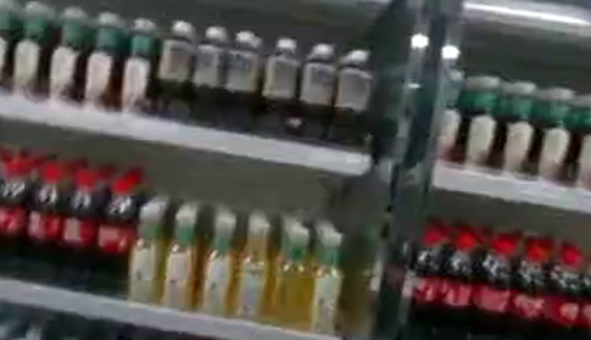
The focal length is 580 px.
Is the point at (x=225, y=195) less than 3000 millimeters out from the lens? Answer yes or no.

yes

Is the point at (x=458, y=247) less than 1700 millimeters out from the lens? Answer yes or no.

yes

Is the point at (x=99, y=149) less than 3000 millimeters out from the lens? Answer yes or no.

yes

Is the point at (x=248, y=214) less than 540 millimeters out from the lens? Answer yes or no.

no

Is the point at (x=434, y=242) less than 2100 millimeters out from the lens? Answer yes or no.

yes

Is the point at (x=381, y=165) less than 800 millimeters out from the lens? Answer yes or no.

no

